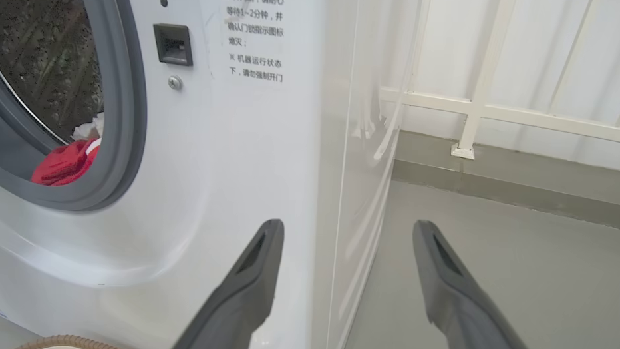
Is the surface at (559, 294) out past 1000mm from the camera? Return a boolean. false
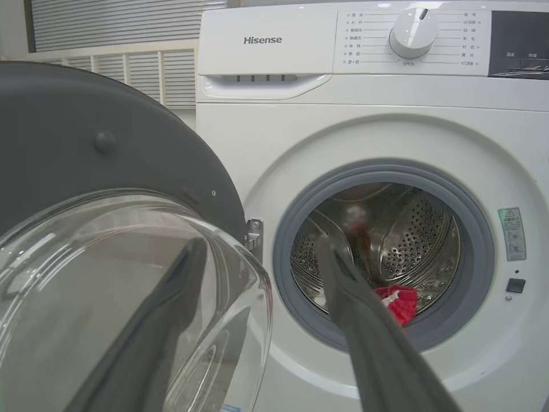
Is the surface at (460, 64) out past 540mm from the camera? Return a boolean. false
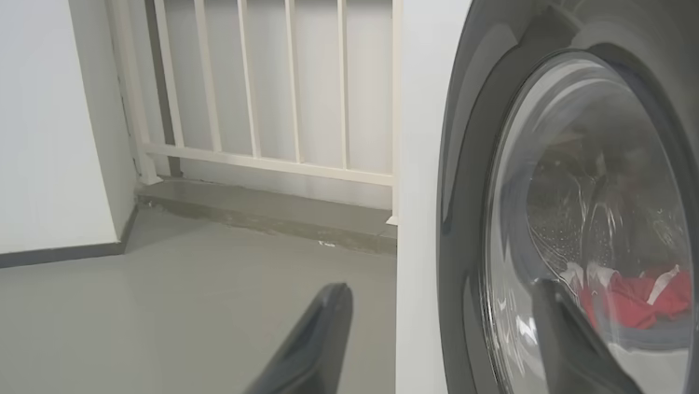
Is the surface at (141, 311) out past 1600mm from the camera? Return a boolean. false
